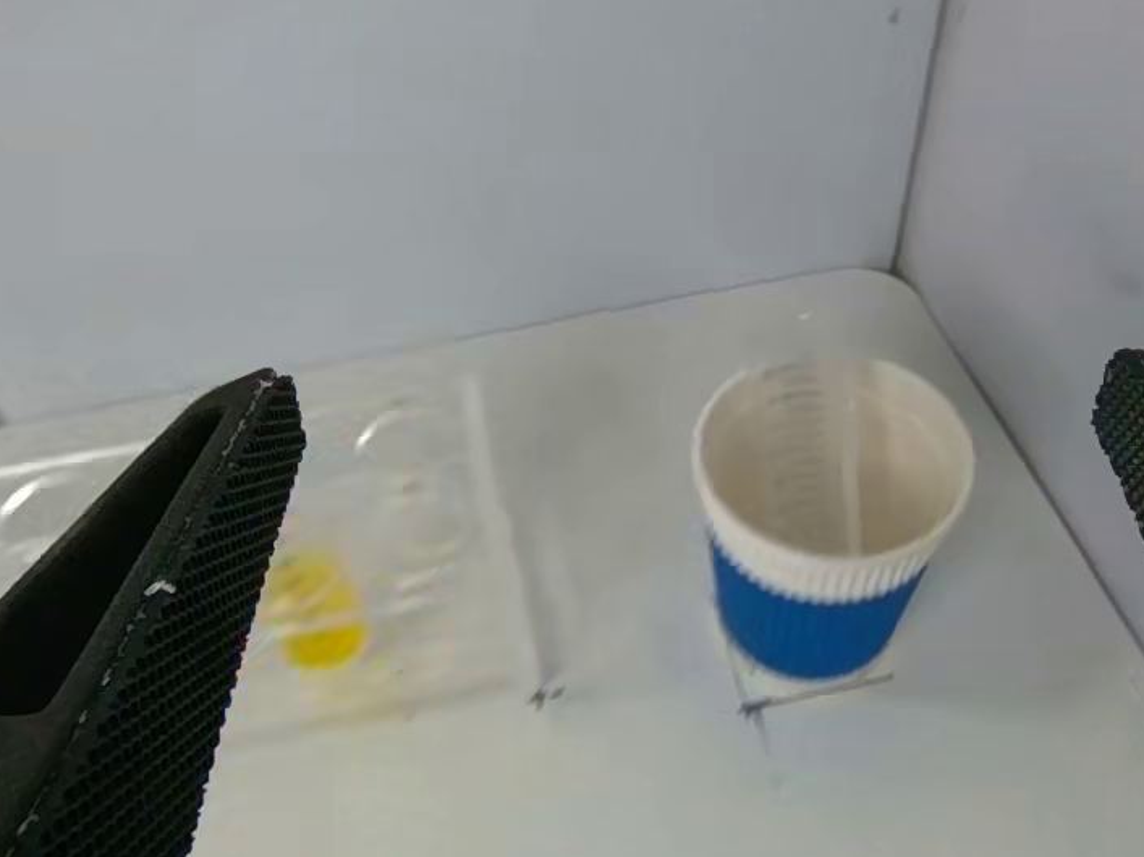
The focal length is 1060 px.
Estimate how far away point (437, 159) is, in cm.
39.6
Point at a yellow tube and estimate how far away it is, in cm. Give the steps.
Pixel: (322, 620)
Endpoints: (294, 553), (330, 670)
Size in pixels = √((330 − 294)² + (670 − 553)²) = 122 px
Actual size ≈ 3.8 cm
Depth = focal length × actual size / size in pixels = 1060 × 3.8 / 122 = 33.0 cm
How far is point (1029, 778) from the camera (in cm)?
32.5
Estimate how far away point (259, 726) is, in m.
0.346
